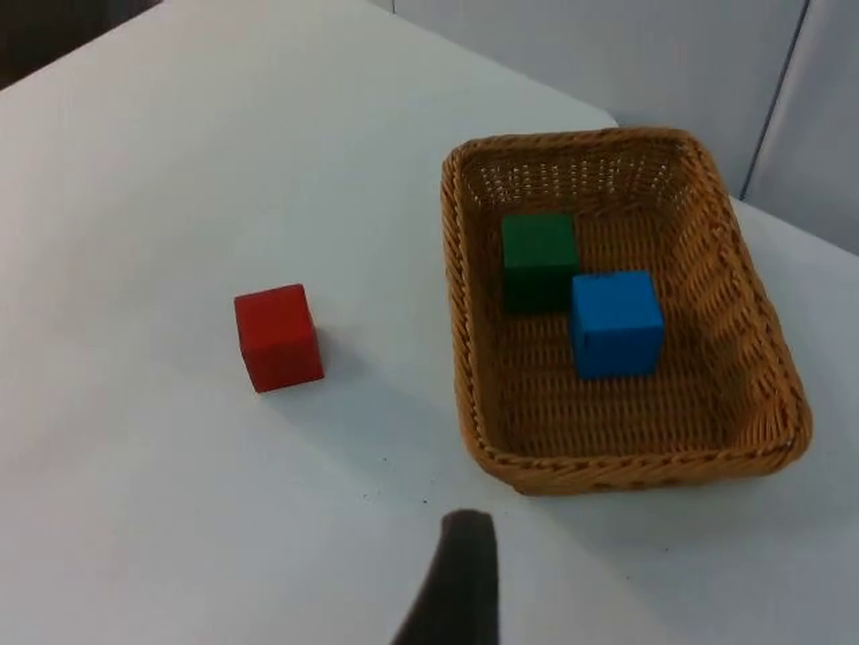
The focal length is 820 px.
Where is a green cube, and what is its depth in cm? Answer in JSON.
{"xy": [541, 258], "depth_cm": 54.8}
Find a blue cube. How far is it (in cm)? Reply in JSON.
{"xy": [615, 315], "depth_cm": 51.3}
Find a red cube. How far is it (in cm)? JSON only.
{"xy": [278, 346], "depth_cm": 53.3}
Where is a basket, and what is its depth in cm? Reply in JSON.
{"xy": [720, 413], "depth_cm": 52.4}
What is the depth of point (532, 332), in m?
0.576
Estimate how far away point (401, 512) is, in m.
0.508
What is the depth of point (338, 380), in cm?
57.2
